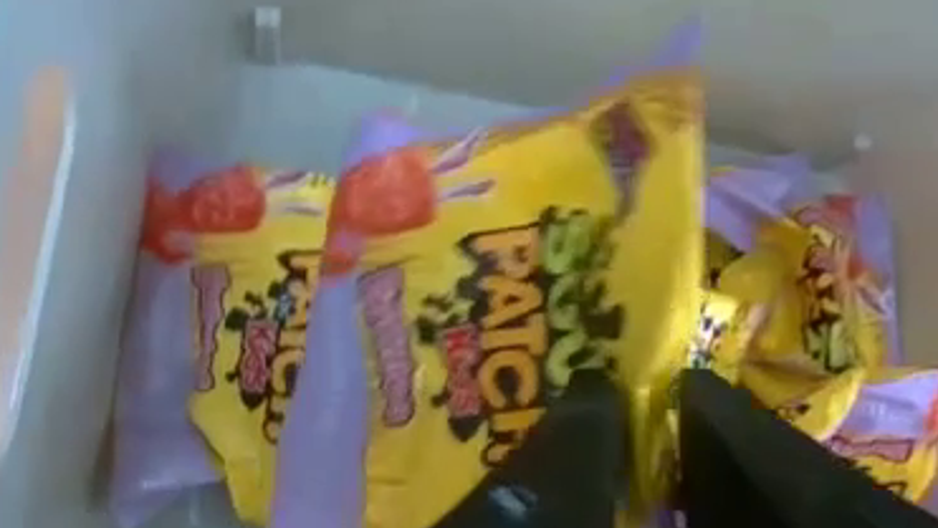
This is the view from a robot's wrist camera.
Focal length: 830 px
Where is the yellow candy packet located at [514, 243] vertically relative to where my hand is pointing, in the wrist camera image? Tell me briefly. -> Target offset 16 millimetres up.
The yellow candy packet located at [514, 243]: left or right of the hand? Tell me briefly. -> The yellow candy packet located at [514, 243]? left.
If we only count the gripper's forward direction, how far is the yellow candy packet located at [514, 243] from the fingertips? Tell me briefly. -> Roughly 21 millimetres.
